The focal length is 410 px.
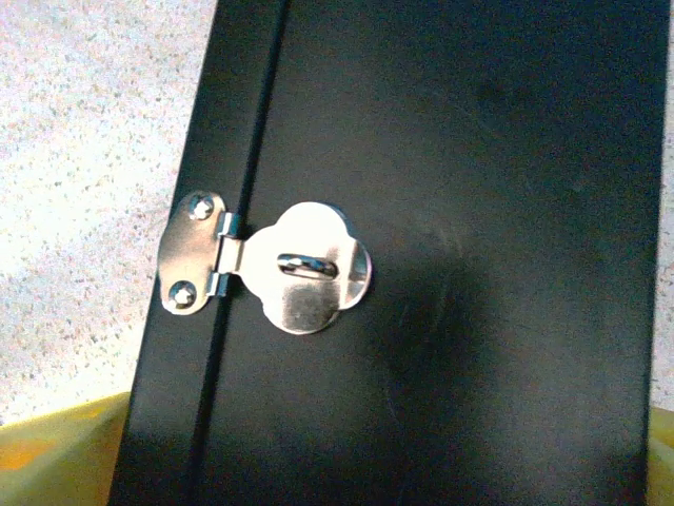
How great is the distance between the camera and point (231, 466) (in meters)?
0.072

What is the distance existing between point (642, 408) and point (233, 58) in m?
0.096

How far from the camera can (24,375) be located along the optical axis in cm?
28.3

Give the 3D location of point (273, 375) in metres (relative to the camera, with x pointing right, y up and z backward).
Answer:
(-0.012, -0.021, -0.074)

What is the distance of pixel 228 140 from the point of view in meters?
0.080

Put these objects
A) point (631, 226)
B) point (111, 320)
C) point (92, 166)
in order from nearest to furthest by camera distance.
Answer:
point (631, 226) < point (111, 320) < point (92, 166)

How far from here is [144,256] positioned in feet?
0.920

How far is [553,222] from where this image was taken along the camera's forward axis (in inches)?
2.80

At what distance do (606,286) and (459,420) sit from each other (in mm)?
33

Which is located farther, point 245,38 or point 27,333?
point 27,333

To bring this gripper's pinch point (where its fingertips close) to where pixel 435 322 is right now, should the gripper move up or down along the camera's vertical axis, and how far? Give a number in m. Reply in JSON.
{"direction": "up", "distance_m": 0.023}

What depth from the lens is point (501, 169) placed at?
7.4 centimetres

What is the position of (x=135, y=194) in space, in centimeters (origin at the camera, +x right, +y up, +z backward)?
(-14.4, 4.4, -29.0)

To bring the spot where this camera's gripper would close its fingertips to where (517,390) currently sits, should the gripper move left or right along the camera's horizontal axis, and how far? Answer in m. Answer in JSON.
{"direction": "right", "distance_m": 0.028}

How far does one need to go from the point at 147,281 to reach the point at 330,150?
23.8cm

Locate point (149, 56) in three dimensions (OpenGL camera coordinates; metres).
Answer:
(-0.143, 0.151, -0.307)

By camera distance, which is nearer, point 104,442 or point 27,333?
point 104,442

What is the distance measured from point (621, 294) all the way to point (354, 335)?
0.045 meters

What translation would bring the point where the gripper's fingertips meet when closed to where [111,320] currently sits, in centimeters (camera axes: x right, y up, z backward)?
(-15.5, -0.9, -18.4)

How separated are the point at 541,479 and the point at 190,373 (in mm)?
61

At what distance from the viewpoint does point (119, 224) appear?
0.288m

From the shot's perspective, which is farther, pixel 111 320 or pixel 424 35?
pixel 111 320

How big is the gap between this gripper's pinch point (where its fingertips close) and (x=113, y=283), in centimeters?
24.6

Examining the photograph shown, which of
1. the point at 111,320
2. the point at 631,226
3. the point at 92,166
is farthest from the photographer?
the point at 92,166

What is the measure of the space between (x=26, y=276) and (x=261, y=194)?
0.997ft

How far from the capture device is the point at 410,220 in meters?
0.075

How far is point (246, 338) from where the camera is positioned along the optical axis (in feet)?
0.248
